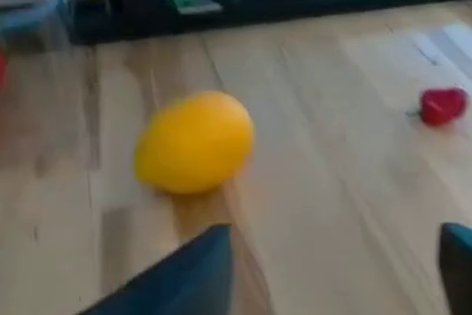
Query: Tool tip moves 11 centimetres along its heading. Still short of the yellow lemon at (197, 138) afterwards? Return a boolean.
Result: True
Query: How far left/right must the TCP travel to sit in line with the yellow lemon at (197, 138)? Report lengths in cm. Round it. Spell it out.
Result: Left by seven centimetres
